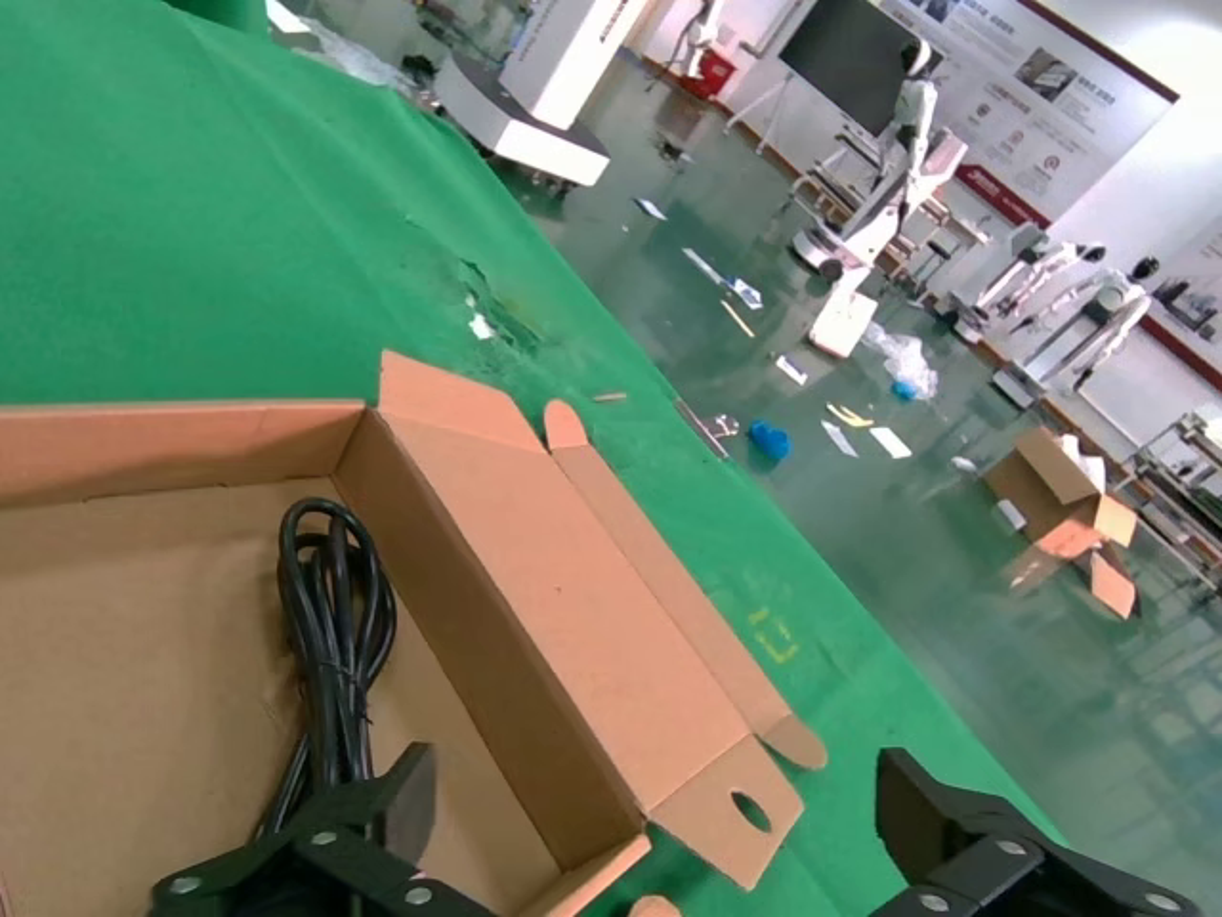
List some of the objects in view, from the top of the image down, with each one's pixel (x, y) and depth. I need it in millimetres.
- black display screen: [848, 50]; 6255 mm
- red box: [715, 69]; 6826 mm
- white poster board: [1043, 111]; 5991 mm
- white humanoid robot: [915, 163]; 4678 mm
- white humanoid robot: [1116, 302]; 5554 mm
- clear plastic bag: [905, 363]; 4662 mm
- blue plastic cap: [772, 442]; 2598 mm
- small cardboard box: [1064, 514]; 3596 mm
- coiled black cable: [338, 602]; 324 mm
- open cardboard box: [571, 682]; 329 mm

